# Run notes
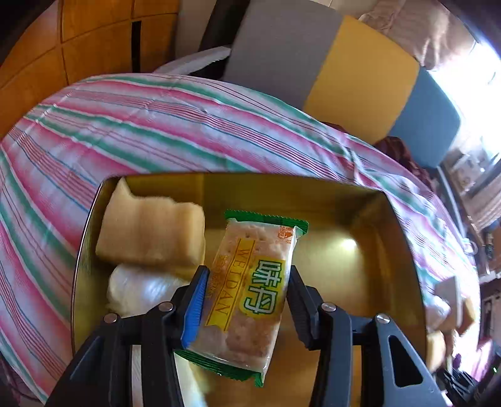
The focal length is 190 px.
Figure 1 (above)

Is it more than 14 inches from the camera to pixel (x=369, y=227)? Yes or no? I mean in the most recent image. No.
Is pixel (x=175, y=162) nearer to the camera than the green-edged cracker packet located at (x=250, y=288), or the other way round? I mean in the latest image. green-edged cracker packet located at (x=250, y=288)
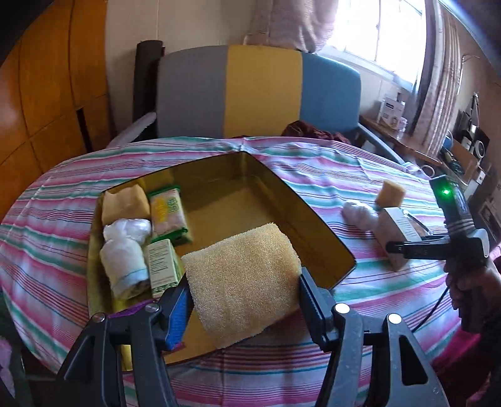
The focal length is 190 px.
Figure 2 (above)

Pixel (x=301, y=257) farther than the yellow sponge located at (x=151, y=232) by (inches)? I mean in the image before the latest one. 2.7
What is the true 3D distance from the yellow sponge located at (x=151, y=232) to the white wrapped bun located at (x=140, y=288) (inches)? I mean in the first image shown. 1.4
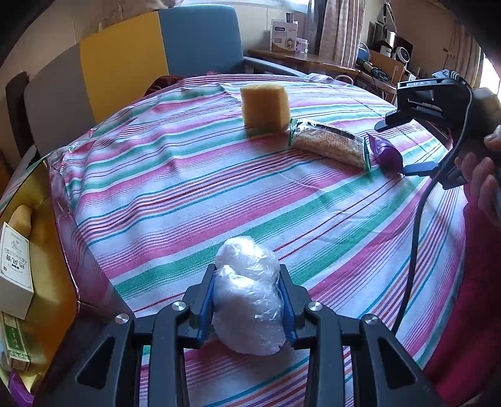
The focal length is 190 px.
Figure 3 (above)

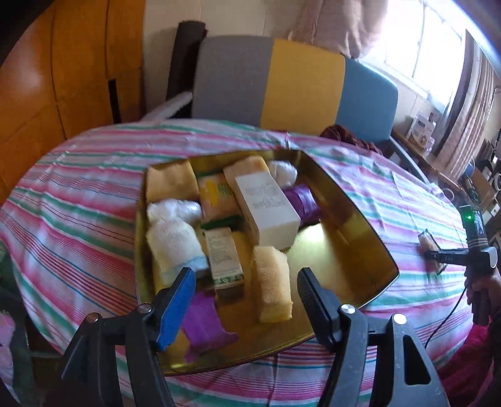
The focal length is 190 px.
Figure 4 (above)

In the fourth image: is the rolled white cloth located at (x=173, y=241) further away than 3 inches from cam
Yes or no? Yes.
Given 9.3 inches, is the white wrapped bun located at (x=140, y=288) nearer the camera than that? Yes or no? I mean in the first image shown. Yes.
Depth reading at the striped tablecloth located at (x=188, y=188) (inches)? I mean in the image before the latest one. 7.0
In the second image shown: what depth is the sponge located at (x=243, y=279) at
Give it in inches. 4.0
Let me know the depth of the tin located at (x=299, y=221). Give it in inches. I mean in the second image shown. 10.5
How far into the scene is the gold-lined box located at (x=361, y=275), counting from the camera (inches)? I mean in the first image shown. 7.0
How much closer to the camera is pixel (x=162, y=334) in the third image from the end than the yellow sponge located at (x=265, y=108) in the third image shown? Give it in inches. 5.9
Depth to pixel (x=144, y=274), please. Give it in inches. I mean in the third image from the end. 7.3
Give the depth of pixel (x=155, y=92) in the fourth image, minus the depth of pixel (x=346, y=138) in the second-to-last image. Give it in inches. 33.5
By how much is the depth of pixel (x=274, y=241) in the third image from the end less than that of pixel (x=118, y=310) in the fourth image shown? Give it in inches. 2.2
